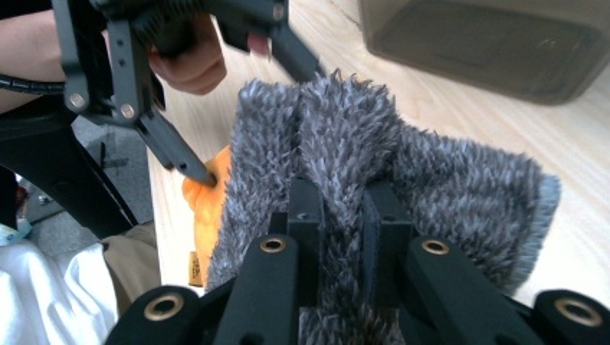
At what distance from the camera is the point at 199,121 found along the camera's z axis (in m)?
0.317

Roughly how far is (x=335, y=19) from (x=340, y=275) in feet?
1.201

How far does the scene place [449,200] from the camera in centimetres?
8.8

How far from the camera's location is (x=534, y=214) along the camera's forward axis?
0.278 ft

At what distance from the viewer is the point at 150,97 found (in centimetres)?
14.6

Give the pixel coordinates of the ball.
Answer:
[205,206]

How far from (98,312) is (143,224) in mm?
118

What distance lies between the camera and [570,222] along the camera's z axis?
0.195m

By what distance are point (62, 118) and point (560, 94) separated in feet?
1.464

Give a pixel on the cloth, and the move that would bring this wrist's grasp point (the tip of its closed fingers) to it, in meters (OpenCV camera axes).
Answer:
(445, 178), offset (0.031, -0.005, -0.024)

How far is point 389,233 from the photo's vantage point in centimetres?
7.0

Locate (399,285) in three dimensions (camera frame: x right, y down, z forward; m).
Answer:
(0.022, 0.026, 0.072)

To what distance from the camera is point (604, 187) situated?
0.204 meters

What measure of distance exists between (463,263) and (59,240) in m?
1.451

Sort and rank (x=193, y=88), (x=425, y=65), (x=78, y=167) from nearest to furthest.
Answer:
(x=193, y=88)
(x=425, y=65)
(x=78, y=167)

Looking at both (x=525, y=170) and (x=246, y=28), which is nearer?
(x=525, y=170)

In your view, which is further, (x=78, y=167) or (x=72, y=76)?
(x=78, y=167)

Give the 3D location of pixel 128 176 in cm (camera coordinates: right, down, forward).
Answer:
(-71.6, 1.5, 126.7)

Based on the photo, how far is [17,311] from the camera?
263 mm
